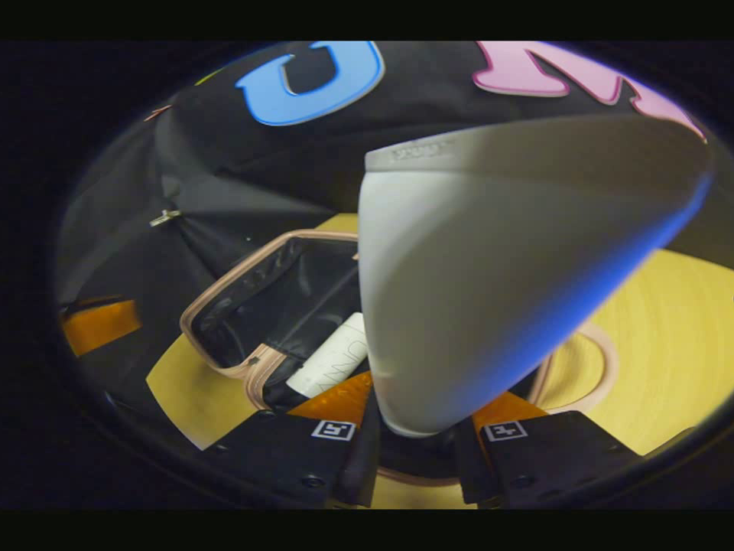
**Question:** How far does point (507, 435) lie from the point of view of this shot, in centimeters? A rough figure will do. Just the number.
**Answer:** 5

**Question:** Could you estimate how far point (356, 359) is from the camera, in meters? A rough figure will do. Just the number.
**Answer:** 0.20

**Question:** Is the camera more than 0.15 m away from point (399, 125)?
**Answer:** yes

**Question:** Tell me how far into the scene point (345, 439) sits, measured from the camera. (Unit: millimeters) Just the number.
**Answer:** 60

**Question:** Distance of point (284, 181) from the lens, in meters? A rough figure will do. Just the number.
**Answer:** 0.57

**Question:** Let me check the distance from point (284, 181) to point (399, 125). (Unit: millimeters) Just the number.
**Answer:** 394

